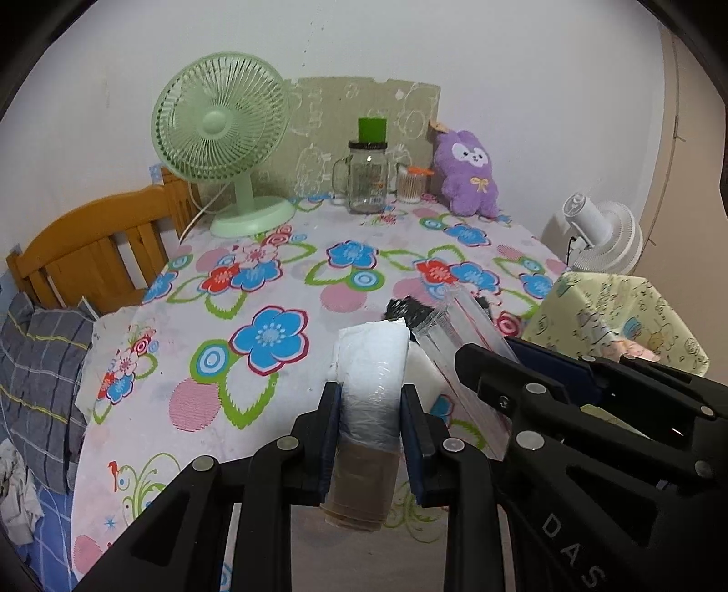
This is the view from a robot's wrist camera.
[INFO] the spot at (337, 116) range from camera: 0.484 metres
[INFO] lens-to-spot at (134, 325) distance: 0.276 metres
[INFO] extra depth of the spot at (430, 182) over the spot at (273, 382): 0.383 metres
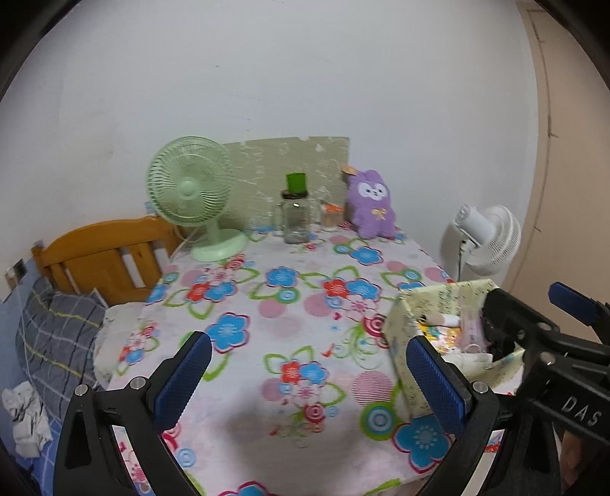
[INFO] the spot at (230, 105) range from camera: 0.536 metres
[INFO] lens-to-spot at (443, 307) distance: 0.321 metres
